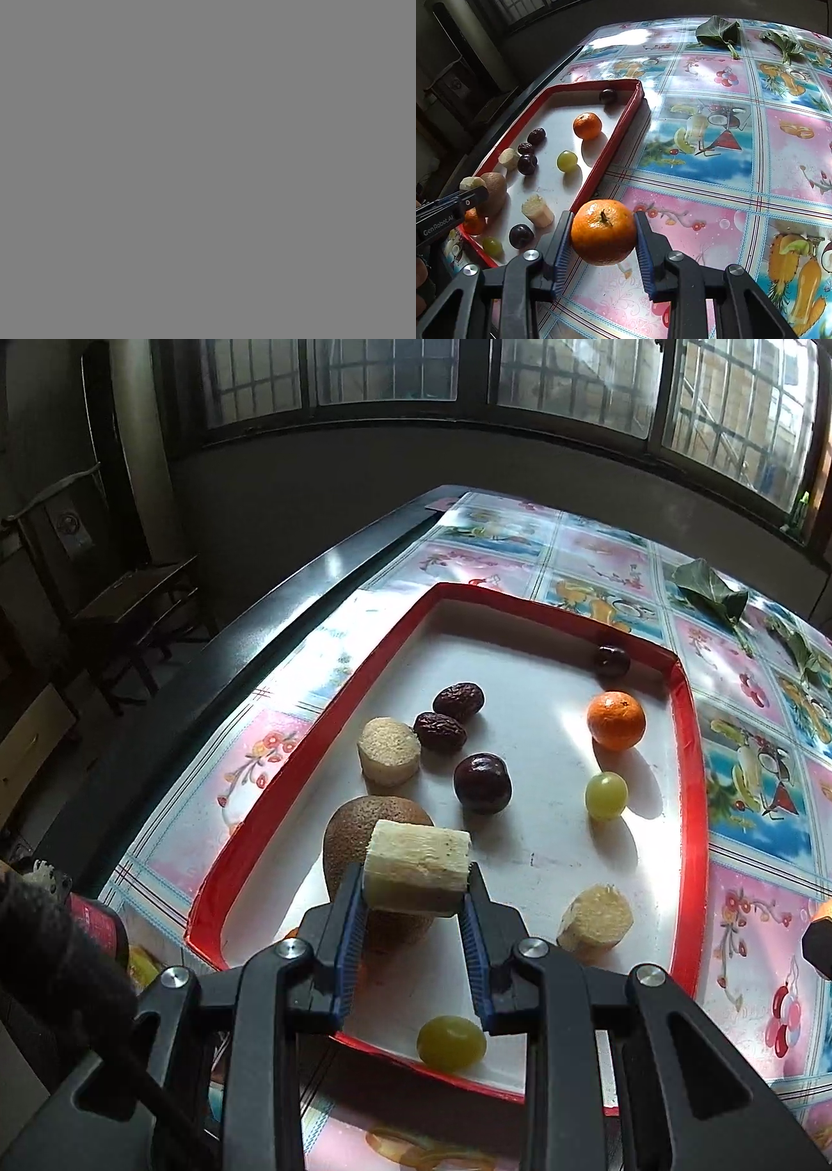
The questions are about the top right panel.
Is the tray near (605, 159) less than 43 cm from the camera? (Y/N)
Y

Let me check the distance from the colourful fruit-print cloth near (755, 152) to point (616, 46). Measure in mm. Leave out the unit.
435

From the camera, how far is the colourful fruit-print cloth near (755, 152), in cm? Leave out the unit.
18.8

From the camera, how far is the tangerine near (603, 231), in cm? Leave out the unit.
9.8

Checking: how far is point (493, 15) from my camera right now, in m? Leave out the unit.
1.277

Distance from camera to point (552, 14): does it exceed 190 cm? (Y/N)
N

